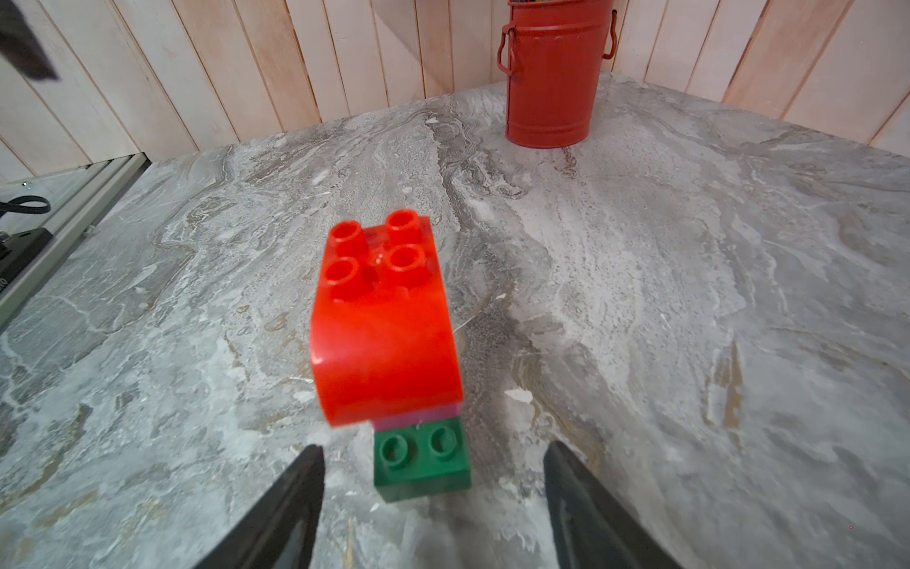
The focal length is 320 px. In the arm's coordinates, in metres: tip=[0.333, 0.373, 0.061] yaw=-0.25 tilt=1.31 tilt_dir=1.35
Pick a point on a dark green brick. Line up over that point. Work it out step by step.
Dark green brick: at (422, 461)
Going straight down, the gripper lands at: (442, 475)
Offset right in the image ≈ -0.007 m
Offset up in the image ≈ 0.004 m
Image right, in the arm's axes = (cos(yaw), sin(yaw)) = (cos(-0.25), sin(-0.25)) = (0.969, -0.247)
Image up, in the arm's axes = (-sin(yaw), cos(yaw)) = (0.247, 0.969)
Move = offset right · image right + offset up · image up = -0.007 · (0.969, -0.247) + 0.004 · (0.247, 0.969) = (-0.006, 0.006) m
Goal = tip + move = (0.333, 0.373) + (-0.006, 0.006) = (0.327, 0.379) m
Length of the move = √((-0.006)² + 0.006²) = 0.008 m
Lined up already (within 0.02 m)? 0.008 < 0.02, so yes
